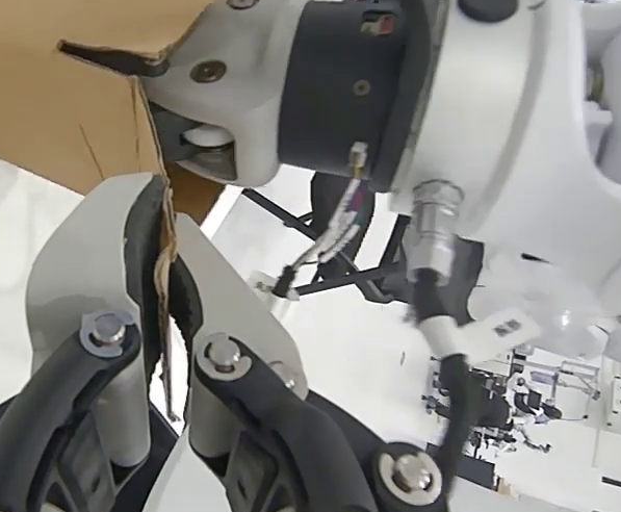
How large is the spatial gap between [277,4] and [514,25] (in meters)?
0.073

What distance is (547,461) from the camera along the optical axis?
252.56 inches

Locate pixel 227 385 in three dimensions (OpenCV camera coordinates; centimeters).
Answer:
(-1.3, 2.1, 8.2)

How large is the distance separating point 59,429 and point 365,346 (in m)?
4.046

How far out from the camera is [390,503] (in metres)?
0.075

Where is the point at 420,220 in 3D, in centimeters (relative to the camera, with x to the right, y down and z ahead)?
(3.0, -1.0, 15.2)

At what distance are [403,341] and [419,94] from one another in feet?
16.493

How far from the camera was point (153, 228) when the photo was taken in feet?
0.353

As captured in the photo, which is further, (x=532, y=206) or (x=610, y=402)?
(x=610, y=402)

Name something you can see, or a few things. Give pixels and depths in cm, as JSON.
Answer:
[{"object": "carton", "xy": [49, 69], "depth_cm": 14.5}]

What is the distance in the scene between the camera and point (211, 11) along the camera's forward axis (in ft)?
0.549

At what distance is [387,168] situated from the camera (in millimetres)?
159

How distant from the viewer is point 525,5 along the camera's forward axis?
0.476 feet

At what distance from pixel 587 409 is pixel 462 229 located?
739.7 centimetres

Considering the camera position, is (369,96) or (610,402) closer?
(369,96)

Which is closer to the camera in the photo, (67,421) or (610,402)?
(67,421)

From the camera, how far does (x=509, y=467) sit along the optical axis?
20.843ft

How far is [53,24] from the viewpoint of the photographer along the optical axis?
0.146m
